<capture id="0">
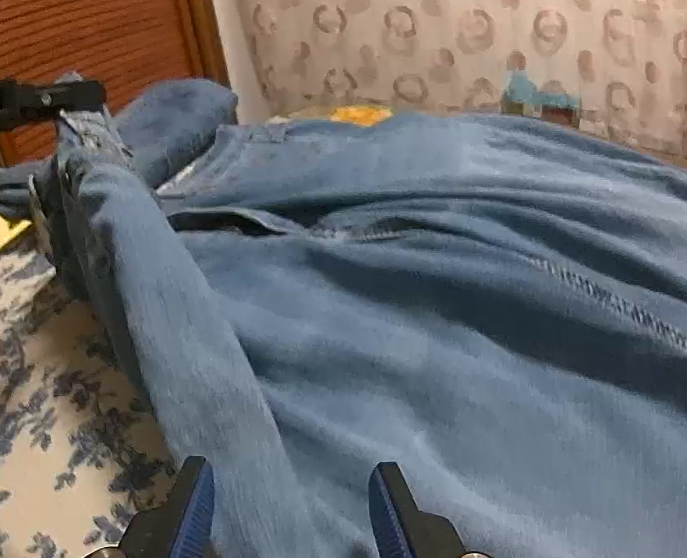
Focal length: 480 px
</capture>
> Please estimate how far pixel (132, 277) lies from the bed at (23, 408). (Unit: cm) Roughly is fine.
13 centimetres
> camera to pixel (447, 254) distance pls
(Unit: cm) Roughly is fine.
22 centimetres
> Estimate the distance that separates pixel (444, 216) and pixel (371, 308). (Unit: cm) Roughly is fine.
6 centimetres
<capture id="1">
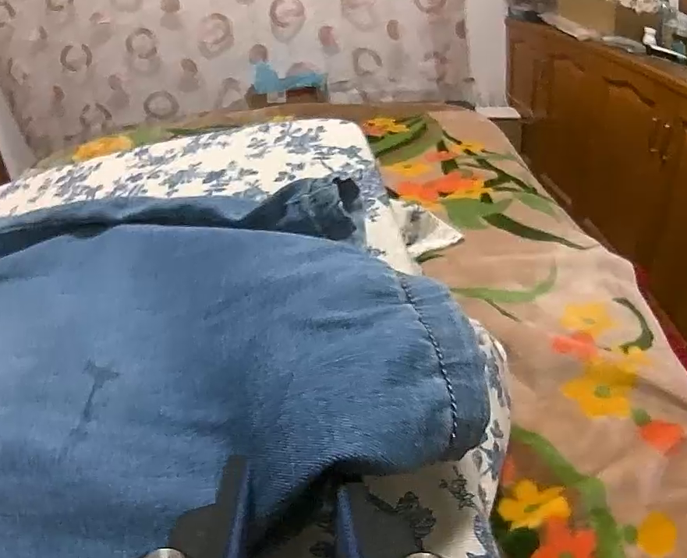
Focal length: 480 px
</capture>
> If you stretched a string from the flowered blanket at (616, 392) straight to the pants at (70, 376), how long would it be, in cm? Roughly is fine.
52 centimetres
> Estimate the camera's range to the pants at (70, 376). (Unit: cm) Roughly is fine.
17 centimetres
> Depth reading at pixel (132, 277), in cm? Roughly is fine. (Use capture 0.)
15 centimetres
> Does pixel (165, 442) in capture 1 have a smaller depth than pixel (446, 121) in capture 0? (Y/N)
Y
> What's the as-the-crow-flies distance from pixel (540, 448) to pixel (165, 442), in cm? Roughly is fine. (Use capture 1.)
40 centimetres
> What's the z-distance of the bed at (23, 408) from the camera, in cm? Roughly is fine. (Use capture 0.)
21 centimetres
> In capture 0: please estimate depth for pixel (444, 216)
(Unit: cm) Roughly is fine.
24 centimetres
